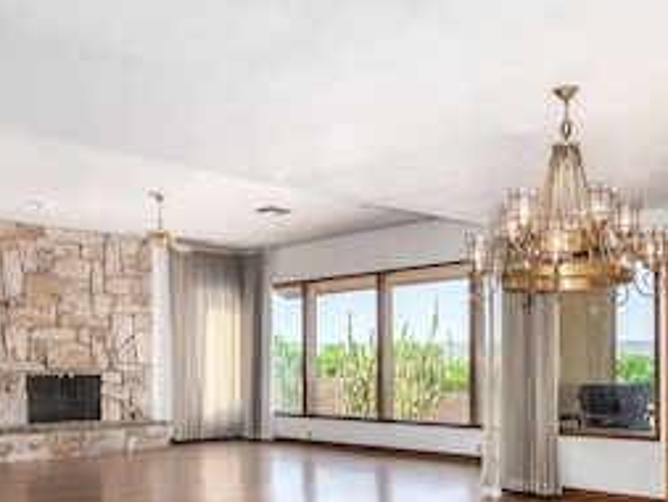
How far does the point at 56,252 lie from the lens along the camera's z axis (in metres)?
10.5

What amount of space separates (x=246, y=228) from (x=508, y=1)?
752 centimetres

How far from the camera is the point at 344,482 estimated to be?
7652 mm

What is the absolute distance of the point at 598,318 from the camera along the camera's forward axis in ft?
22.9

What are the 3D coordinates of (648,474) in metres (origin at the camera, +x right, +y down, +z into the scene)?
(2.65, 1.88, 6.27)

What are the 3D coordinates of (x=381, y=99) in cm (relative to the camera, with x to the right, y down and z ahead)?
(26, -75, 419)

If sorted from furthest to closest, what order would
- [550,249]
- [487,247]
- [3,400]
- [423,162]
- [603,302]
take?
[3,400], [603,302], [423,162], [487,247], [550,249]

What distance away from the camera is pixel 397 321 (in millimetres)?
10434

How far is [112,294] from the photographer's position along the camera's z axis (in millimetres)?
10927

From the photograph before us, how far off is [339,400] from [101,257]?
372 cm

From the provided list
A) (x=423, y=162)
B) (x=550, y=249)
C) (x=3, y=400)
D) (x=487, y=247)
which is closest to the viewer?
(x=550, y=249)

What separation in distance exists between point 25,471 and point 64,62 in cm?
614

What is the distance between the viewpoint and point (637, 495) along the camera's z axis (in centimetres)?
631

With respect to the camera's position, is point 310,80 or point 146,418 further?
point 146,418

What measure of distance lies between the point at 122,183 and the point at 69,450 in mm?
3894

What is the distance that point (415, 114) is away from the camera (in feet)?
14.6

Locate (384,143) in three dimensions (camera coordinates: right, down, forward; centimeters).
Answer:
(33, -63, 501)

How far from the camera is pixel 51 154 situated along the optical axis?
22.6ft

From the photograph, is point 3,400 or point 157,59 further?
point 3,400

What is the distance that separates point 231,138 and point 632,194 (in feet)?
10.8

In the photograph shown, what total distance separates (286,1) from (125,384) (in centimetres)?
863

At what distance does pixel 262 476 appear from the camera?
8050 mm

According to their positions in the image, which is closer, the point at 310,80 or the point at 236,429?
the point at 310,80
